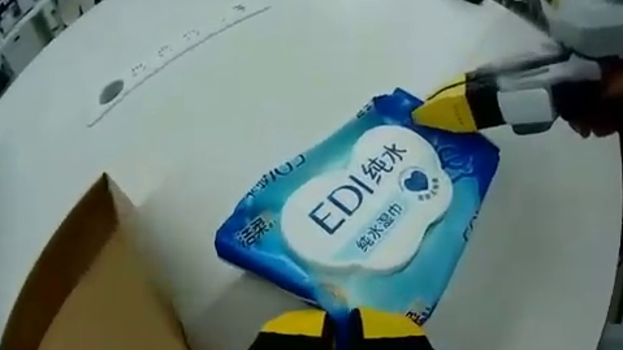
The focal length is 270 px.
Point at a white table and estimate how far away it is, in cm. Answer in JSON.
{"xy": [241, 69], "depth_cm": 25.5}
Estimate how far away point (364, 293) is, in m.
0.129
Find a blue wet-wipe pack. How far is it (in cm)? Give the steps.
Position in the image: (364, 208)
Edges: (286, 161), (464, 251)
Span in pixels = √((464 − 286)² + (251 − 161)²) = 199 px
True span ≈ 11.6 cm
Depth = focal length × true span ÷ span in pixels = 270 × 11.6 ÷ 199 = 15.7 cm
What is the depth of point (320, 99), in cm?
24.2
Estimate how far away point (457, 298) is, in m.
0.169
